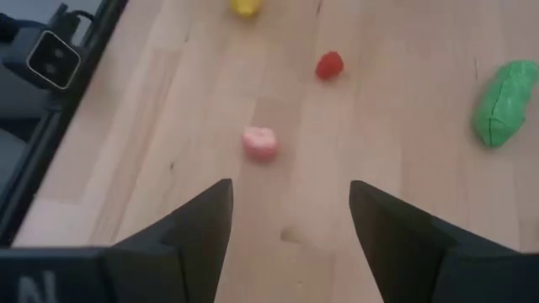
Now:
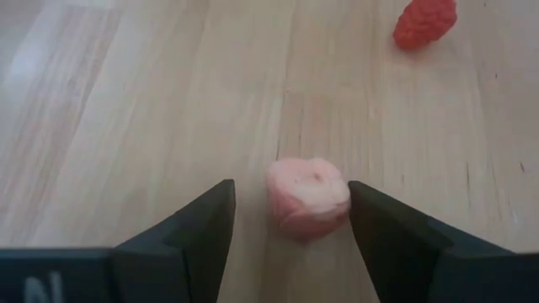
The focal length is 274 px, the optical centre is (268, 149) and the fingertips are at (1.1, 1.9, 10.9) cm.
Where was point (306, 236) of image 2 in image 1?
[259, 160]
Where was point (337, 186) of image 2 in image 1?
[269, 137]
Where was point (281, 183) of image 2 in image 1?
[246, 135]
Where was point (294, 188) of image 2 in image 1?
[251, 137]
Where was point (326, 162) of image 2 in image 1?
[268, 129]
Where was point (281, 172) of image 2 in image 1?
[248, 131]
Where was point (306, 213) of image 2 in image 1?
[254, 146]
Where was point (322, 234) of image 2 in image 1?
[267, 160]
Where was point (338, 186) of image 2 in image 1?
[270, 137]
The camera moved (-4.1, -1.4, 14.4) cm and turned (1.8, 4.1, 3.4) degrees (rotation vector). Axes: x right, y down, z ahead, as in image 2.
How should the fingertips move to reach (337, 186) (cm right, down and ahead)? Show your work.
In image 1: (269, 137)
Lens distortion: small
Without the rotation = (269, 137) rotated by (-1.8, -4.1, -3.4) degrees = (249, 146)
Parallax in x = 249 - 337 = -88 px
Pixels from centre = 249 - 268 = -19 px
Depth = (focal length · move right - pixels from centre · move ahead) / parallax = (274 · (-4.1) - (-19) · 14.4) / (-88) = (-1123.4 - (-273.6)) / (-88) = -849.8 / (-88) = 9.7 cm
Right of the camera = (x - centre x) · depth / focal length = (337 - 268) · 9.7 / 274 = 2.4 cm
Down from the camera = (y - centre y) · depth / focal length = (186 - 149) · 9.7 / 274 = 1.3 cm
Offset = (right, down, depth) - fingertips = (2.4, 1.3, 9.7) - (1.1, 1.9, 10.9) = (1.3, -0.6, -1.2) cm
Between the fingers? yes
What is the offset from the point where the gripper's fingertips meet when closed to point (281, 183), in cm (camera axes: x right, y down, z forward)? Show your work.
In image 1: (246, 135)
Lens distortion: small
Without the rotation = (246, 135) rotated by (-1.8, -4.1, -3.4) degrees = (226, 145)
Parallax in x = 226 - 281 = -55 px
Pixels from centre = 226 - 268 = -42 px
Depth = (focal length · move right - pixels from centre · move ahead) / parallax = (274 · (-4.1) - (-42) · 14.4) / (-55) = (-1123.4 - (-604.8)) / (-55) = -518.6 / (-55) = 9.4 cm
Right of the camera = (x - centre x) · depth / focal length = (281 - 268) · 9.4 / 274 = 0.4 cm
Down from the camera = (y - centre y) · depth / focal length = (183 - 149) · 9.4 / 274 = 1.2 cm
Offset = (right, down, depth) - fingertips = (0.4, 1.2, 9.4) - (1.1, 1.9, 10.9) = (-0.7, -0.7, -1.5) cm
Between the fingers? maybe
